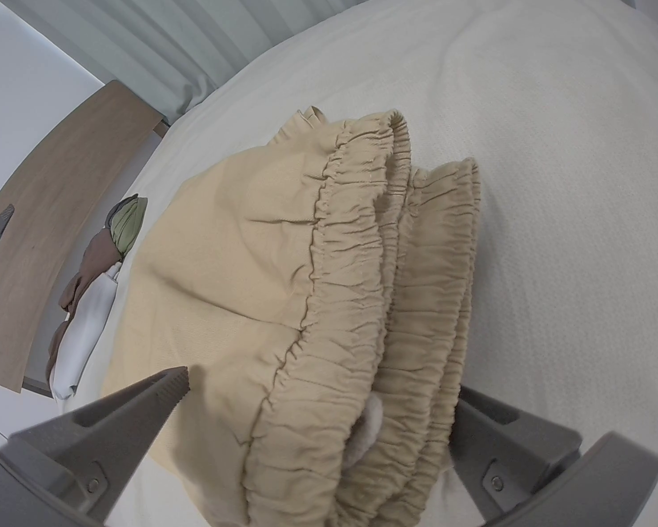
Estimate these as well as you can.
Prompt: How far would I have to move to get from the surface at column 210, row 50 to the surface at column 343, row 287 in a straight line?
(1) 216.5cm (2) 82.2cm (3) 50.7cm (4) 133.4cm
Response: 4

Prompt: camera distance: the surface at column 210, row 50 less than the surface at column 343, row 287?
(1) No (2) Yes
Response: 1

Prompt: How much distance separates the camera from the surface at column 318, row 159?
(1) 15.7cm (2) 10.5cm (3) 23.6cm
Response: 2

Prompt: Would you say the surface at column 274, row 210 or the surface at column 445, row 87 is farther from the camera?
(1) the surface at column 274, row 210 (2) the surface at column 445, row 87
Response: 2

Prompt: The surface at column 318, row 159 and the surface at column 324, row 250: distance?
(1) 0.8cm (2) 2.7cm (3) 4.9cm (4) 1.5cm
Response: 3

